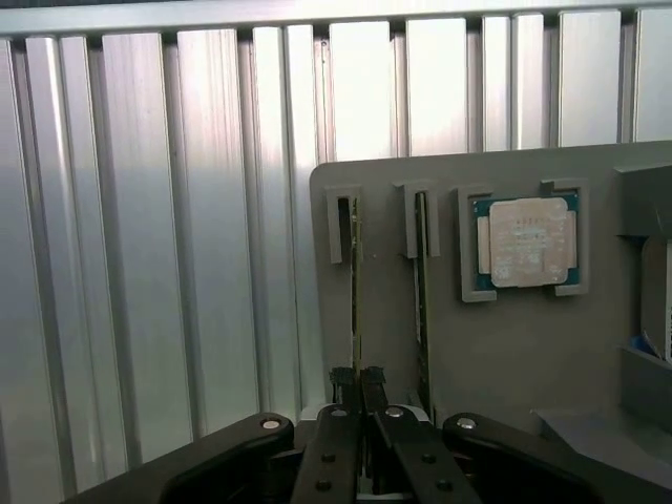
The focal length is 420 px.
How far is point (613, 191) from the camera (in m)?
0.211
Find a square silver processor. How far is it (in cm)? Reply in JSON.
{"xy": [528, 235], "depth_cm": 20.0}
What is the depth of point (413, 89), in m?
0.217
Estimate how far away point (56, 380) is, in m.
0.235
